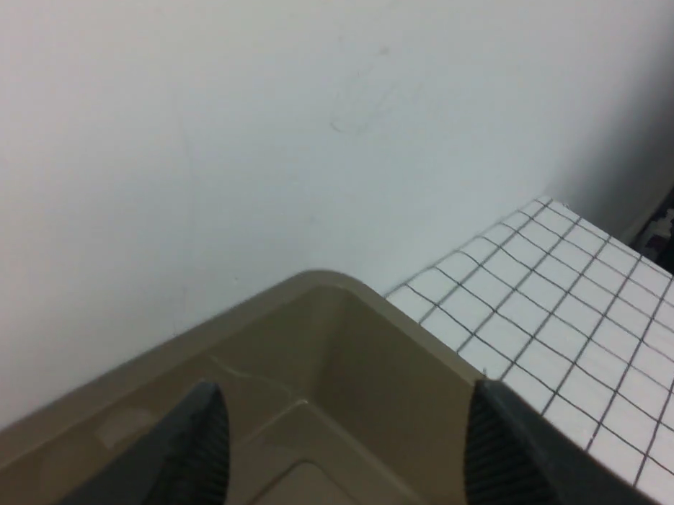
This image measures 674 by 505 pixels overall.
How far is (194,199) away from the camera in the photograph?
0.905ft

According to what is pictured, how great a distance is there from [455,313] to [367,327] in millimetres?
185

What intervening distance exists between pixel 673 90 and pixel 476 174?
600mm

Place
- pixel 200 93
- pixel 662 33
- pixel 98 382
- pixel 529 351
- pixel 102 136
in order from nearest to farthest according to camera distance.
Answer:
1. pixel 102 136
2. pixel 200 93
3. pixel 98 382
4. pixel 529 351
5. pixel 662 33

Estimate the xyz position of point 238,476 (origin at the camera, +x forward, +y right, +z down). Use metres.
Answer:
(0.394, -0.060, 0.136)

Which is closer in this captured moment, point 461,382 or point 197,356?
point 197,356

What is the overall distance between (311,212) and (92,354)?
13.9cm

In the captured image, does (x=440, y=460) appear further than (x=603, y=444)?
No

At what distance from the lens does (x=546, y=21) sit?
0.456 metres

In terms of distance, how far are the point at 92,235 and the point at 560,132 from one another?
21.79 inches

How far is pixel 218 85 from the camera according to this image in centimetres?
24.3

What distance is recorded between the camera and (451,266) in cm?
63.5

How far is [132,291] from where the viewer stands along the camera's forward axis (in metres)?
0.285

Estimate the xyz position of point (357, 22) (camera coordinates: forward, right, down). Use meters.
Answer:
(0.286, 0.009, -0.100)

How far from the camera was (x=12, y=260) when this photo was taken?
221 mm

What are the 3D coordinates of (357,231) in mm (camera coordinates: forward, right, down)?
(436, 14, -14)

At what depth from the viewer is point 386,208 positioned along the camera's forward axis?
1.470ft

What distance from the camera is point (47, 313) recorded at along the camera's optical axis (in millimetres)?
251

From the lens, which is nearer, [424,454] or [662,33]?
[424,454]

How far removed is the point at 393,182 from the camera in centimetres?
42.9

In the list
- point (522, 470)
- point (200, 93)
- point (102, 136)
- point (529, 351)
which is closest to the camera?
point (522, 470)

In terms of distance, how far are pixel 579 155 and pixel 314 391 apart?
1.710 ft

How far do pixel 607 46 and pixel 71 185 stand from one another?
0.542 meters
